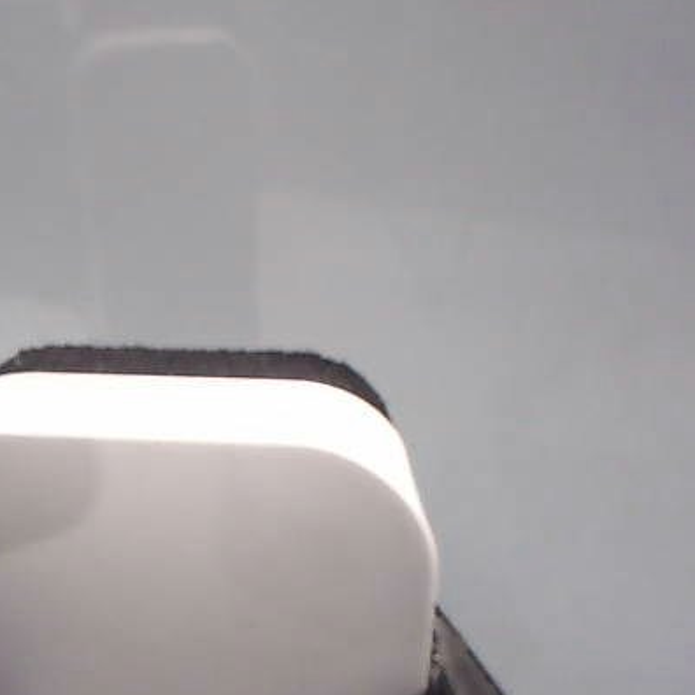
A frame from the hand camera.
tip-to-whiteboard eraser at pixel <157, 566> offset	left by 0.000 m; up by 0.015 m; back by 0.004 m
